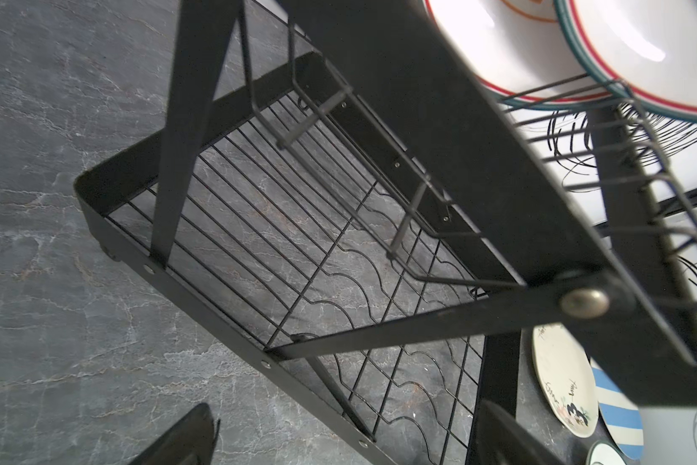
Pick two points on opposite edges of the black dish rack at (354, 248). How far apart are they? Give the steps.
True size ≈ 14.9 cm
Edge pixels: (179, 24), (657, 403)
Size in pixels = sqrt((657 - 179)^2 + (403 - 24)^2) = 610 px
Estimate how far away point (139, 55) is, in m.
0.282
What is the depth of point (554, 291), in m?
0.064
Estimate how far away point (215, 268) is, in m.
0.255
